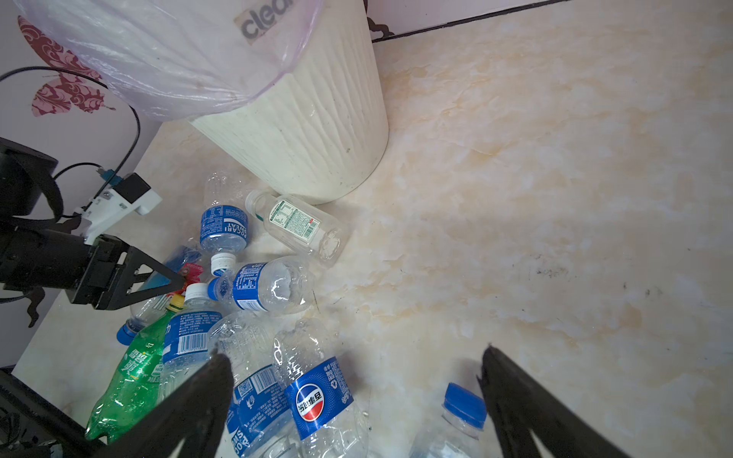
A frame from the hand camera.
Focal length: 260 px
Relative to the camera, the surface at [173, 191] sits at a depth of 21.1 in.
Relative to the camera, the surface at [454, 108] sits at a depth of 14.9 in.
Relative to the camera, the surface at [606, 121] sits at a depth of 11.7 in.
